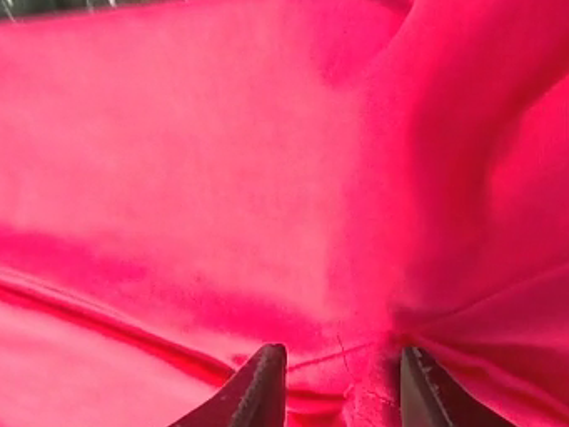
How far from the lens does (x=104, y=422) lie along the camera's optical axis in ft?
0.929

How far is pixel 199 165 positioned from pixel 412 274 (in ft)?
0.248

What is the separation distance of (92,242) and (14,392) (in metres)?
0.138

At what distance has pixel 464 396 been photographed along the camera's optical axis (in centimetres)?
10.4

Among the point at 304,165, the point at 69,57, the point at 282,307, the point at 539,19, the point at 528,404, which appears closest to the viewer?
the point at 539,19

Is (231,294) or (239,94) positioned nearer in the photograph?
(239,94)

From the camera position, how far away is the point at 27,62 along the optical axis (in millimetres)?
225

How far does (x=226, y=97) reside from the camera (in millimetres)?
175

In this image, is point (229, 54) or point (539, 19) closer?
point (539, 19)

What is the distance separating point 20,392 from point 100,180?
157 millimetres

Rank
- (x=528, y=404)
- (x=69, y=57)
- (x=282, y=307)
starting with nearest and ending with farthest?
1. (x=528, y=404)
2. (x=282, y=307)
3. (x=69, y=57)

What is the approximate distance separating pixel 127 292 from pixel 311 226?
8.8 cm

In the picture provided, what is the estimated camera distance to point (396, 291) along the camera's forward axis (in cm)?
14.8

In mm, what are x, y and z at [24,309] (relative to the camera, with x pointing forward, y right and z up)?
(277, -107, -40)

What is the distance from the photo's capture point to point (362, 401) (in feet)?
0.563

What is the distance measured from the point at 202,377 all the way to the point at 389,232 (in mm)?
105

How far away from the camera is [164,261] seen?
214 millimetres

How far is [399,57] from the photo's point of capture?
0.128 metres

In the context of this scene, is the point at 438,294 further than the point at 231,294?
No

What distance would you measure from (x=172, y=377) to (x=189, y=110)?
3.87 inches

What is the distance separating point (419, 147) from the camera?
132 mm

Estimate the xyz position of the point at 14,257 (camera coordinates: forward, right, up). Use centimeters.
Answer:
(26.8, -10.6, -1.8)

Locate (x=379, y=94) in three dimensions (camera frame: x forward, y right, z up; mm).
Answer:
(134, 20, 24)
